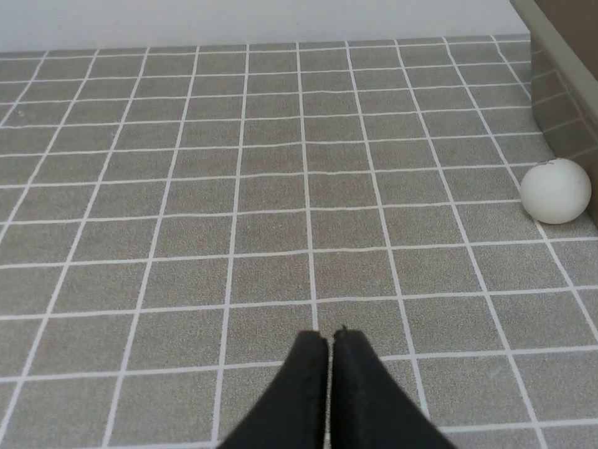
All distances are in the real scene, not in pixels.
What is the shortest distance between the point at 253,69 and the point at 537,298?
0.322 metres

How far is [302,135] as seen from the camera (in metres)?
0.434

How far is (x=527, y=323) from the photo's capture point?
30.1cm

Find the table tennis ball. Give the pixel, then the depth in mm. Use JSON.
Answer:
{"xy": [555, 191], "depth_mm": 345}

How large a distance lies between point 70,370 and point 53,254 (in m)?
0.089

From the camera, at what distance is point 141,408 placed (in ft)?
0.886

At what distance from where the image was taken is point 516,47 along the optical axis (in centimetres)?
55.6

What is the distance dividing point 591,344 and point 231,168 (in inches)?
9.99

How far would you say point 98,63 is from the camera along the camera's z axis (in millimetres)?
525

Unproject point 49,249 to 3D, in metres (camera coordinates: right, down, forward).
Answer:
(-0.151, 0.015, 0.349)

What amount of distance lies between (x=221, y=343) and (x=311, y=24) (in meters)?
0.367

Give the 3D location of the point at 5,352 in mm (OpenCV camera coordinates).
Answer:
(-150, 66, 295)

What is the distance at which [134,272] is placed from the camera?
0.333 m

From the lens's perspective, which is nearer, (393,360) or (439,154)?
(393,360)

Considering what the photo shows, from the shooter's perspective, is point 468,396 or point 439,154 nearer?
point 468,396

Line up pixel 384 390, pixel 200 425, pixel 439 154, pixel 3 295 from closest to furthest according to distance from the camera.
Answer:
pixel 384 390
pixel 200 425
pixel 3 295
pixel 439 154

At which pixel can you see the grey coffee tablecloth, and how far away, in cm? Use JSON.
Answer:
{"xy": [266, 187], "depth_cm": 38.7}

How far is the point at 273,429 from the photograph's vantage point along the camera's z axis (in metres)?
0.077

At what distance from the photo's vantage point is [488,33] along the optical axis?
57.7cm
